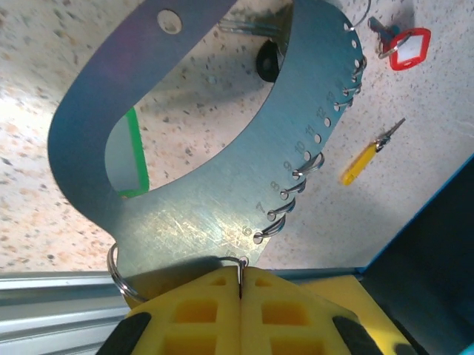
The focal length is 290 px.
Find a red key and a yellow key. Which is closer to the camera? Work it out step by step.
Red key: at (409, 49), depth ≈ 18.6 cm
Yellow key: at (358, 166), depth ≈ 27.2 cm
Depths: 18.6 < 27.2
Closer: red key
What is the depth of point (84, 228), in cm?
14.5
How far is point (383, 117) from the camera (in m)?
0.250
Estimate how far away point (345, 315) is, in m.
0.063
